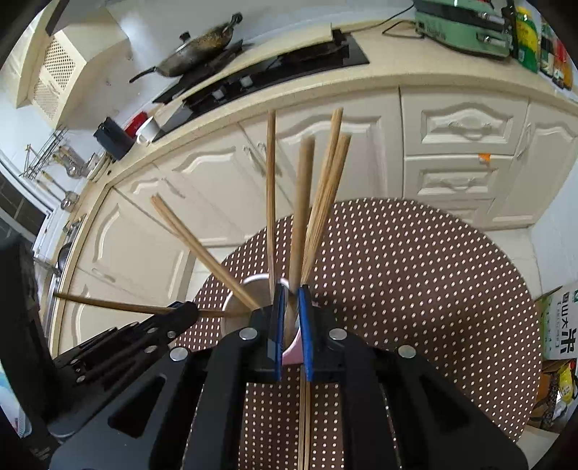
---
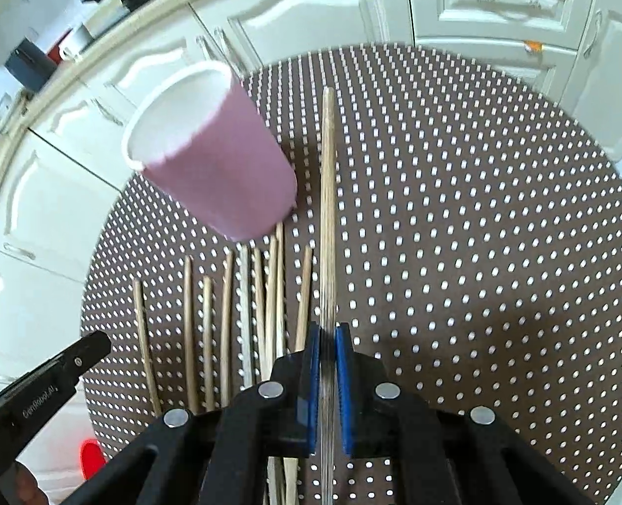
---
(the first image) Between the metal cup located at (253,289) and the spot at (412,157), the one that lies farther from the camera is the spot at (412,157).
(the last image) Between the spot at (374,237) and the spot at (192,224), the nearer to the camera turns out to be the spot at (374,237).
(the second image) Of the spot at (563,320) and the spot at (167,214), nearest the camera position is the spot at (563,320).
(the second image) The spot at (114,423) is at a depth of 22.0 cm.
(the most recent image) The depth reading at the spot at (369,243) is 20.1 cm.
